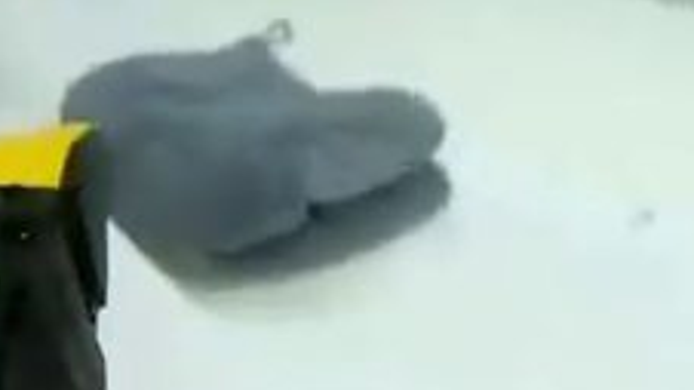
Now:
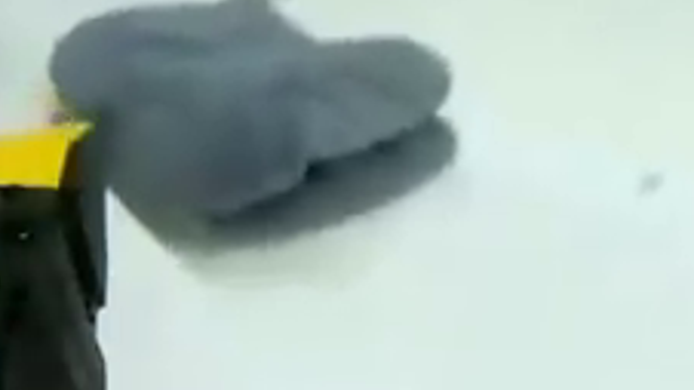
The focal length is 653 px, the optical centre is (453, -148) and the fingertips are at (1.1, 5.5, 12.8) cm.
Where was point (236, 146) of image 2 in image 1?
[239, 185]
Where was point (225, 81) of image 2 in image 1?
[229, 127]
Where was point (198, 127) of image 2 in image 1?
[201, 167]
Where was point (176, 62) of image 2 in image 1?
[181, 108]
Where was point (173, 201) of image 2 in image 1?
[177, 238]
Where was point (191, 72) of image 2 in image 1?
[196, 117]
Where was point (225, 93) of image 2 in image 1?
[228, 138]
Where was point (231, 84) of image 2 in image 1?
[234, 130]
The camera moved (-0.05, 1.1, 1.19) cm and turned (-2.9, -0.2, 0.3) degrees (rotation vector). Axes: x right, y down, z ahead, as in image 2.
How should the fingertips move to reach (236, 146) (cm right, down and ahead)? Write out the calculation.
Match in image 1: (239, 185)
Lens distortion: too large to triangulate
Depth ≈ 24.3 cm
Right of the camera ≈ -9.1 cm
Down from the camera ≈ 12.3 cm
From the fingertips = (right, down, depth) − fingertips = (-9.1, 12.3, 24.3) − (1.1, 5.5, 12.8) = (-10.2, 6.8, 11.5) cm
Would the fingertips close on that exact spot? no
